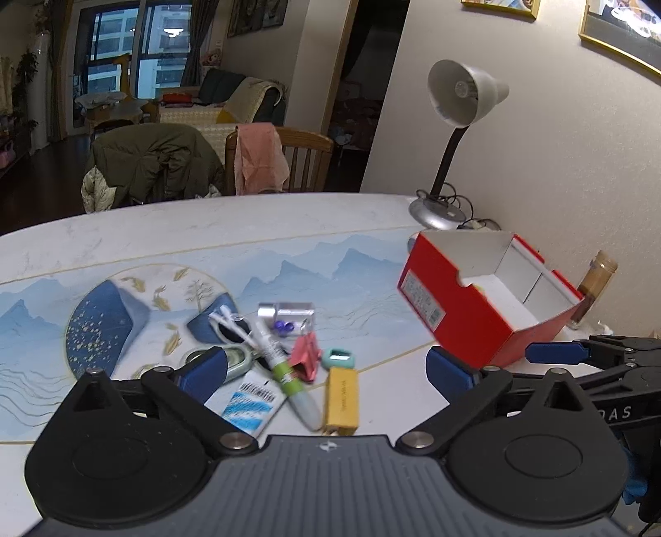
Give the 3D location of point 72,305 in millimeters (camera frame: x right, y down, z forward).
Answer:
(-358, 43, 324)

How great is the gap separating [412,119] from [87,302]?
115.9cm

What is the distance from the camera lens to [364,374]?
1.180ft

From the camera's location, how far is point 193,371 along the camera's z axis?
0.347 ft

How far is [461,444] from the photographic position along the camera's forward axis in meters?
0.055

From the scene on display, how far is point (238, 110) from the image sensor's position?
204.9 cm

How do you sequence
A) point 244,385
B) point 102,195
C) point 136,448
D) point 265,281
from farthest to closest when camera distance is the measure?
point 102,195
point 265,281
point 244,385
point 136,448

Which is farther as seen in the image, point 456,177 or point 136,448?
point 456,177

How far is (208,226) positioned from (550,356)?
0.552 metres

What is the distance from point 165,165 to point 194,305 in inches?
37.85

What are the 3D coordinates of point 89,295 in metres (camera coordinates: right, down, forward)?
(-0.340, 0.030, 0.347)

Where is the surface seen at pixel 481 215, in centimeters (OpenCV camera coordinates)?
(49.1, -19.1, 88.9)

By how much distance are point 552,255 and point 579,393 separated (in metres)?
0.841

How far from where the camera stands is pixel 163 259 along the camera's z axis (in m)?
0.444

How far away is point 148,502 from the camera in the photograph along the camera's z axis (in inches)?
1.43

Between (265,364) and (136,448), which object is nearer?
(136,448)

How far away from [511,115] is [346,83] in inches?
178.51

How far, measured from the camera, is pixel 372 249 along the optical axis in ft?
1.926

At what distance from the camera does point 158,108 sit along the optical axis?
2170 mm

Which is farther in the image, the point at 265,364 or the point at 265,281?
the point at 265,281

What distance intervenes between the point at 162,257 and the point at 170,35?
4660mm

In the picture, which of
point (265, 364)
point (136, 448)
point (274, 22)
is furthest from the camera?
point (274, 22)

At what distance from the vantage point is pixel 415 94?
1.002m
